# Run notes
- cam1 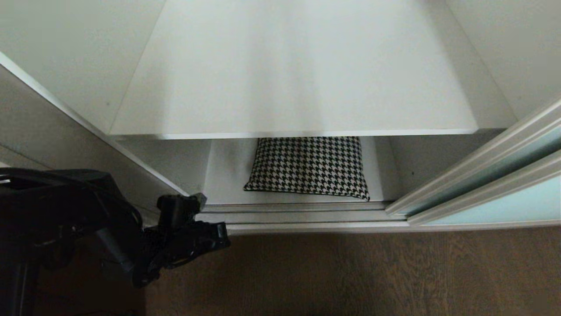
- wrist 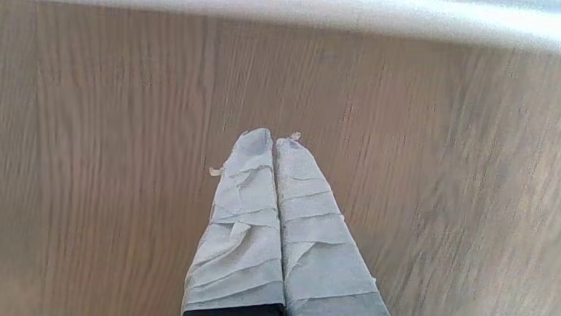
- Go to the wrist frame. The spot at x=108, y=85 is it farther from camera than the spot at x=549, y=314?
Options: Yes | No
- No
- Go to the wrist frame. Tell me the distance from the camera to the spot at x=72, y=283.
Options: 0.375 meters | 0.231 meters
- 0.375 meters
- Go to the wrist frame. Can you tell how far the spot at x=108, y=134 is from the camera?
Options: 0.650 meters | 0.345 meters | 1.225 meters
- 0.345 meters
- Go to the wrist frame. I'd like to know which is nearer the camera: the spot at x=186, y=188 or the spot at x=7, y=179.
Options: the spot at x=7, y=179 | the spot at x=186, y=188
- the spot at x=7, y=179
